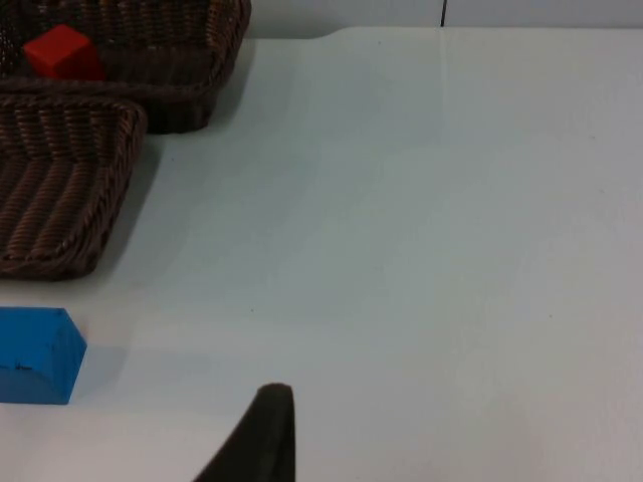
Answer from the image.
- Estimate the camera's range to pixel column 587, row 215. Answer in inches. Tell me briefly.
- Maybe 20.7in.
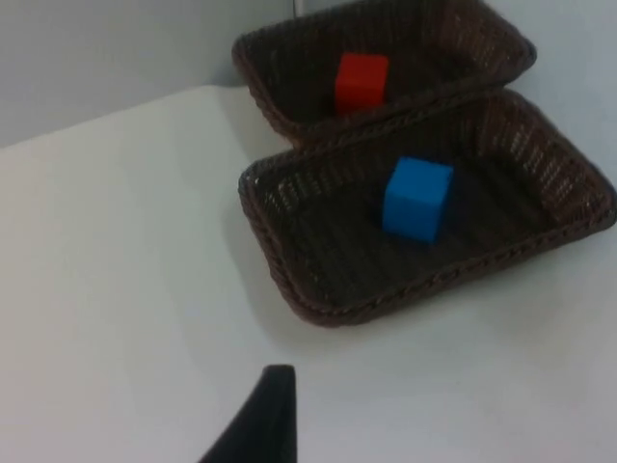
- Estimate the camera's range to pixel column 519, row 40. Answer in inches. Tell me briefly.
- Maybe 24.8in.
